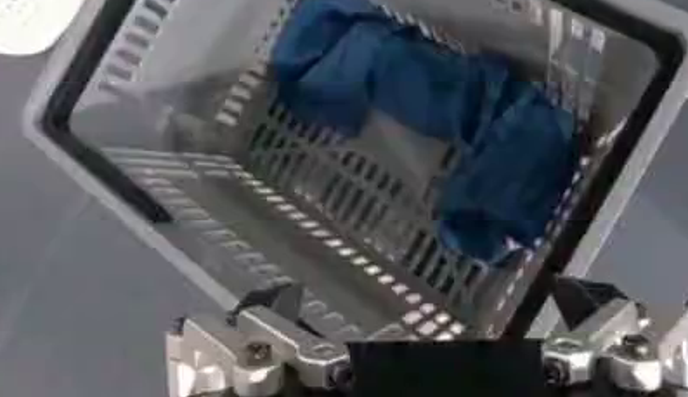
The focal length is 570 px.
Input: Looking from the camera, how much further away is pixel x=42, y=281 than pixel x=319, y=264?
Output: about 22.7 centimeters
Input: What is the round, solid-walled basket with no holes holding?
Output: The basket isn't round or solid-walled; it's four-sided with slots.
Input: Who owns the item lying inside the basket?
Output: Can't tell from the photo.
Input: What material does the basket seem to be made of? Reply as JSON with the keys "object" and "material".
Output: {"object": "basket", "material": "plastic"}
